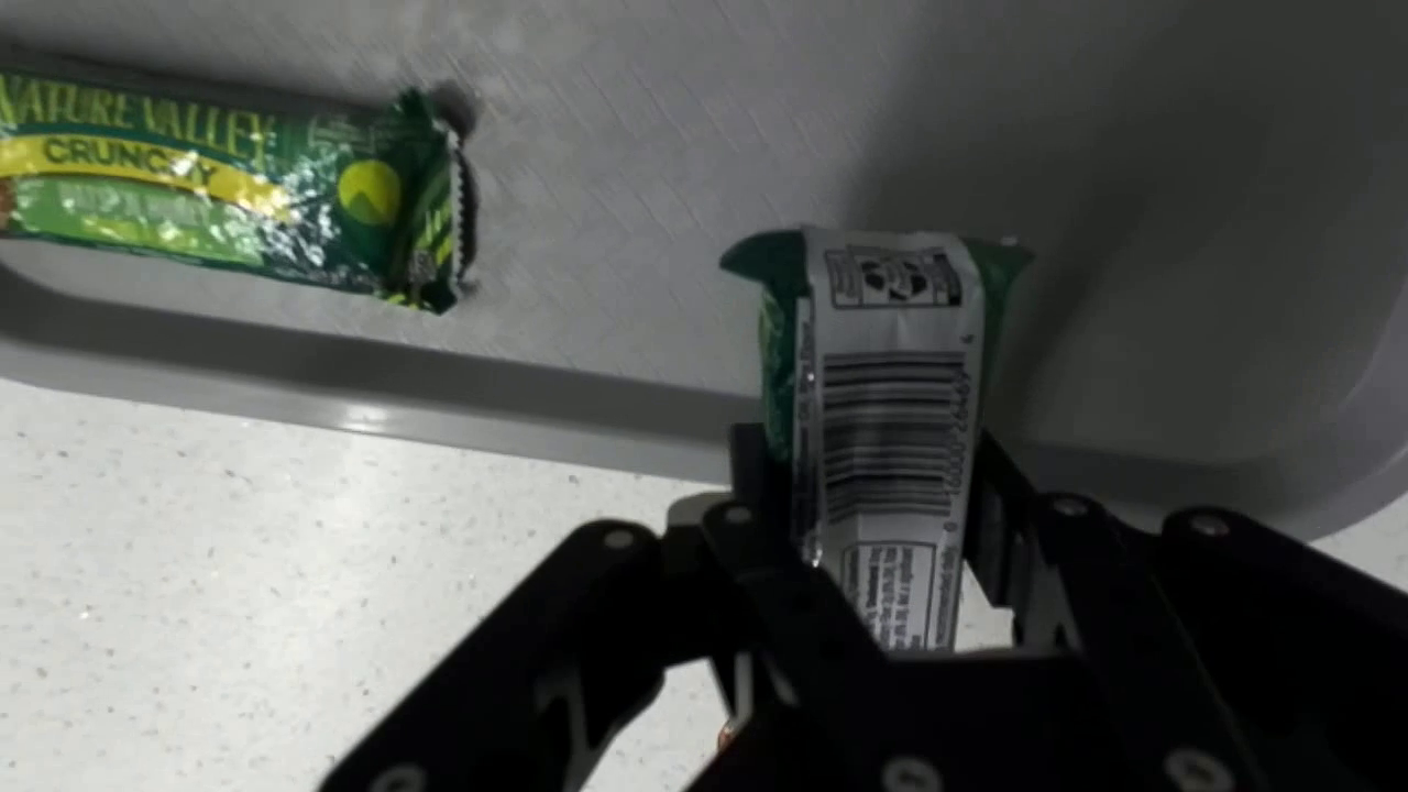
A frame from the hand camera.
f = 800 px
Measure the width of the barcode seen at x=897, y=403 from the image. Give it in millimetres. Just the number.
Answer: 26
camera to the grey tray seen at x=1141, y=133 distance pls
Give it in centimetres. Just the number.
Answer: 19.4
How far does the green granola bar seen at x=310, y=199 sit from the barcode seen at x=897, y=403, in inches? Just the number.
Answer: 5.3
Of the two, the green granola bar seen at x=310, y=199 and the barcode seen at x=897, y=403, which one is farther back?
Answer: green granola bar
